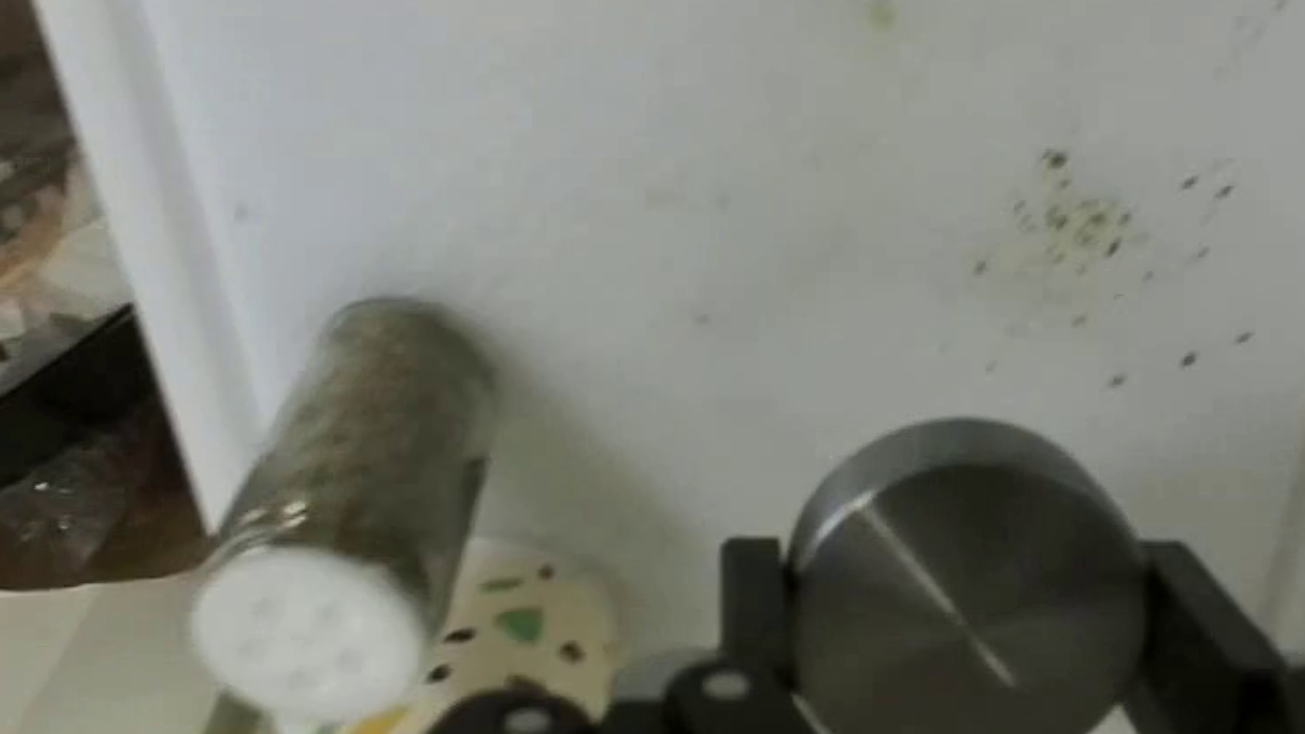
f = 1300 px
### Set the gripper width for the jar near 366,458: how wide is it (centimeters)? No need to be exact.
~4 cm

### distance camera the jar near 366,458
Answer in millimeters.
~234 mm

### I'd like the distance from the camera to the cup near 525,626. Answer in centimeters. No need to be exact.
~30 cm

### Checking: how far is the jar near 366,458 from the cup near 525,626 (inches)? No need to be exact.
~3 in

